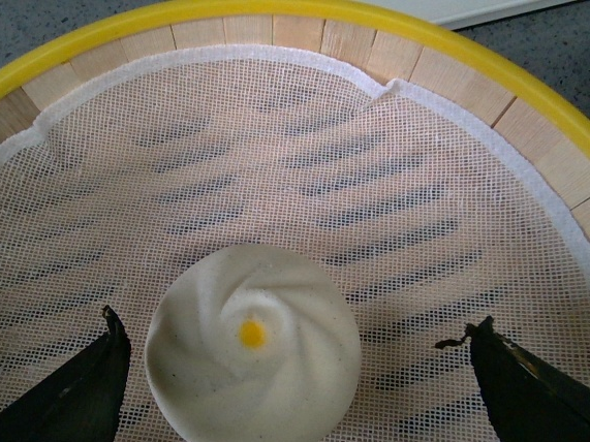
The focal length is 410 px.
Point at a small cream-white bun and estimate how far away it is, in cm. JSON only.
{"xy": [253, 346], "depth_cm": 8.8}
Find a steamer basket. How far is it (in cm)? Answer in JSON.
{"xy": [391, 45], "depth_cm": 13.1}
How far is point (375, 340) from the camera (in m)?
0.12
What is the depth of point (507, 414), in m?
0.08
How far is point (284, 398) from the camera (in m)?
0.09
